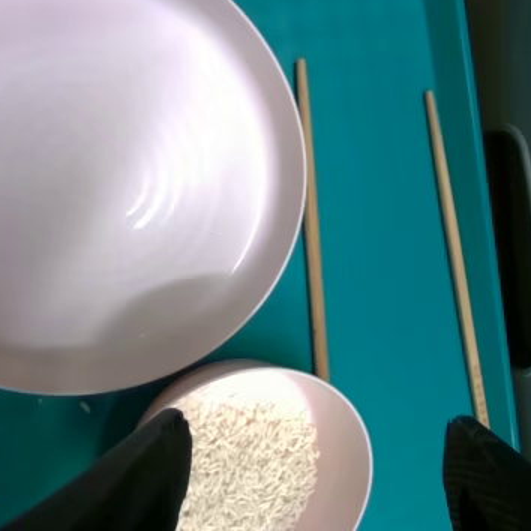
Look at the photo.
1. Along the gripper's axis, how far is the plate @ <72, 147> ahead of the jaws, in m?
Roughly 0.136 m.
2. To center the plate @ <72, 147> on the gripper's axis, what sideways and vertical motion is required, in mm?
It's 105 mm left and 25 mm up in the gripper's frame.
